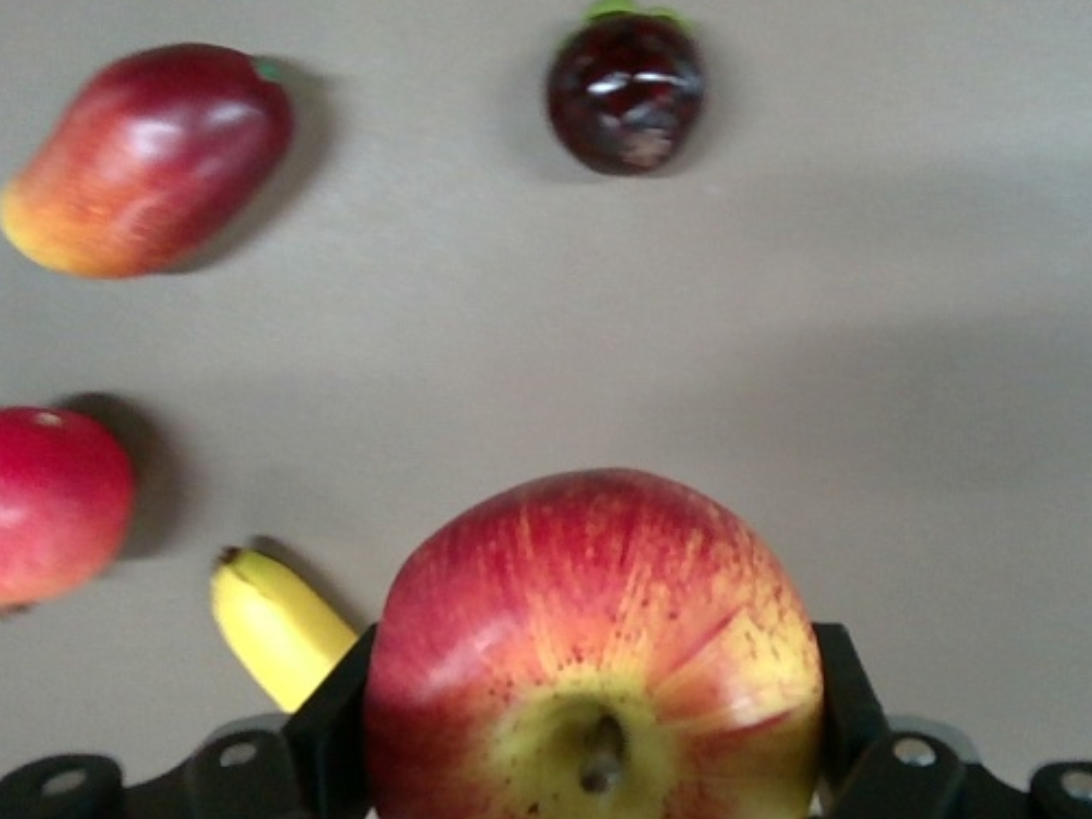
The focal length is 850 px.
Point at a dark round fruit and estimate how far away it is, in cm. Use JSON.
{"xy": [625, 92], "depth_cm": 29.9}
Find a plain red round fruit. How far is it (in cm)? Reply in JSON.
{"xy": [29, 505], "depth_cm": 31.7}
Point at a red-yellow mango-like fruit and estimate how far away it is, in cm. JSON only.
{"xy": [145, 158], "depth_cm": 30.1}
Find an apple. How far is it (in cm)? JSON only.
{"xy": [590, 669], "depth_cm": 11.3}
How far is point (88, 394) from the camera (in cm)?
37.4
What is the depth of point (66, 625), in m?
0.395
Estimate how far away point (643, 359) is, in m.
0.369
